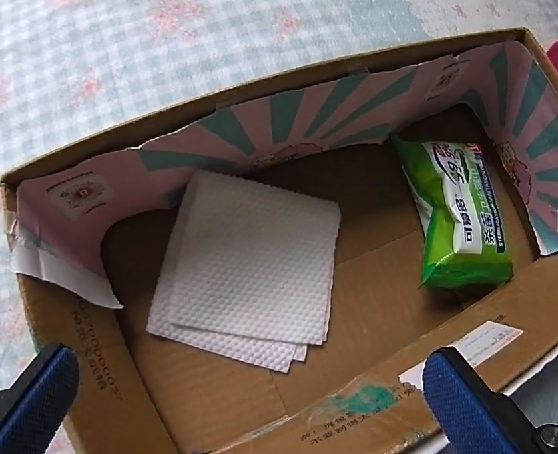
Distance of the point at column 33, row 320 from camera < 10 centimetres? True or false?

False.

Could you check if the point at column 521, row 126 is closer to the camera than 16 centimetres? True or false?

False.

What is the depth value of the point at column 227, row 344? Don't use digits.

Twenty-four centimetres.

